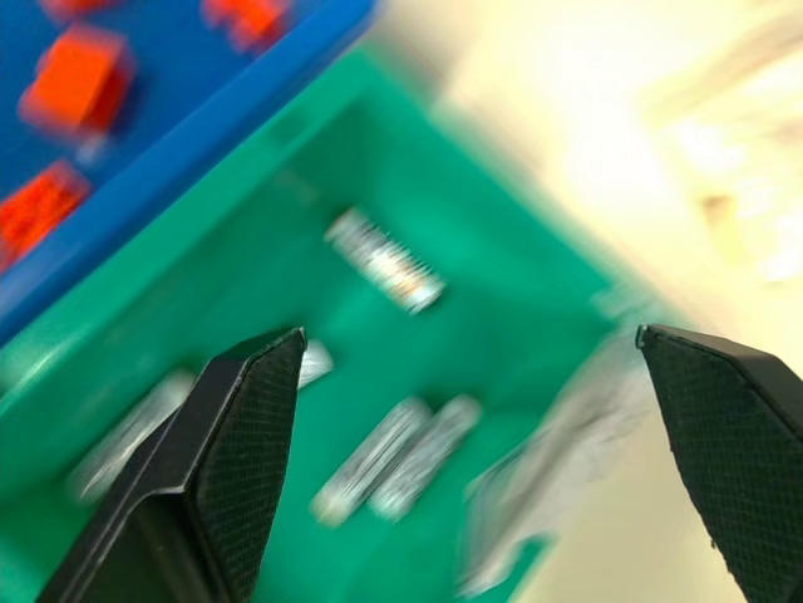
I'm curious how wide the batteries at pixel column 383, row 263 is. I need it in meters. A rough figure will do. About 0.02 m across.
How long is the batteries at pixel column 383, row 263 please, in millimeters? 53 mm or so.
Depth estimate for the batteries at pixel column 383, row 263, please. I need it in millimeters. It's 206 mm away.
